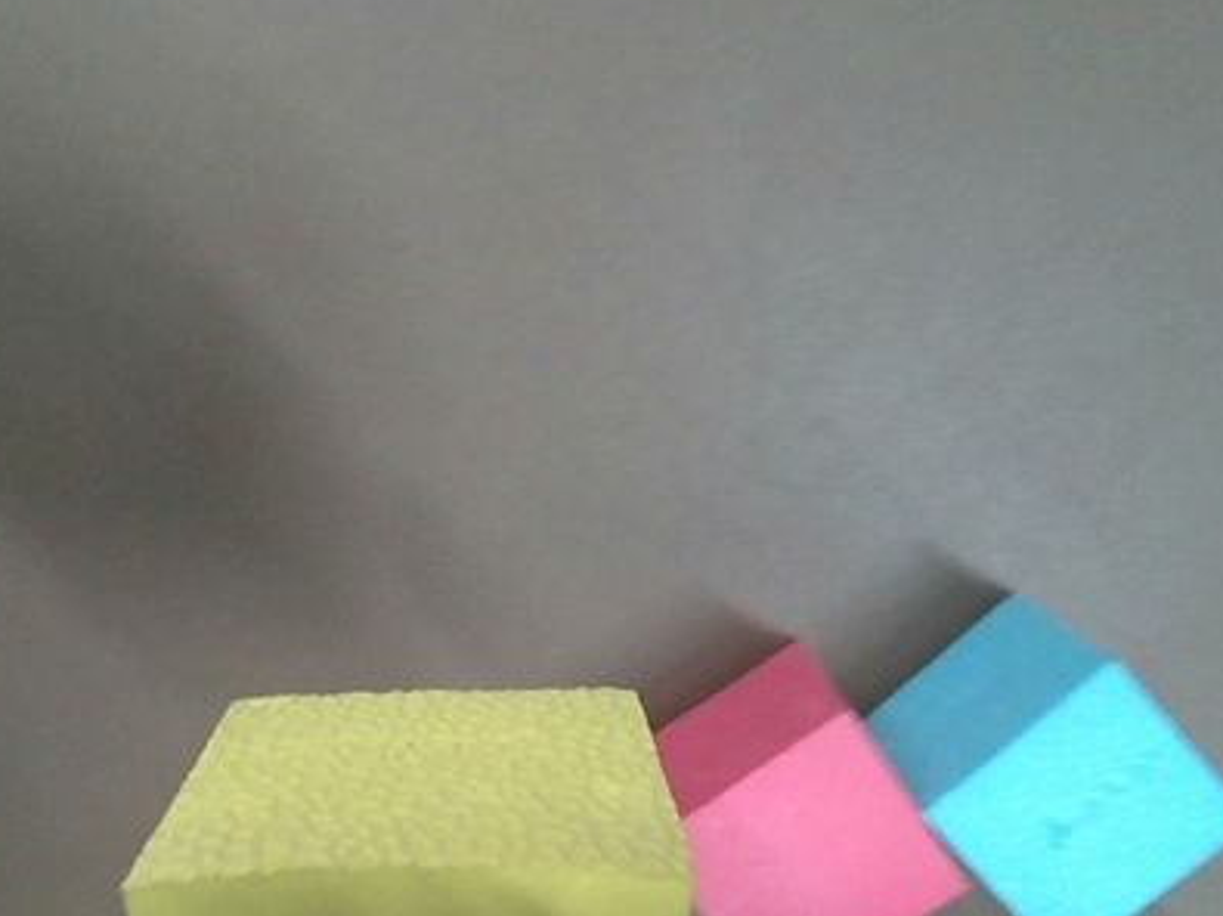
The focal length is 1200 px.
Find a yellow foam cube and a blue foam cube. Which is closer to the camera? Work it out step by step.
Yellow foam cube: pixel (410, 902), depth ≈ 12.0 cm
Blue foam cube: pixel (1063, 784), depth ≈ 29.0 cm
Compare the depths: 12.0 < 29.0
Closer: yellow foam cube
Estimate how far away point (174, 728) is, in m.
0.356
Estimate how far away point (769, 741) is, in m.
0.296
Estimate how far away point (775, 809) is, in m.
0.290
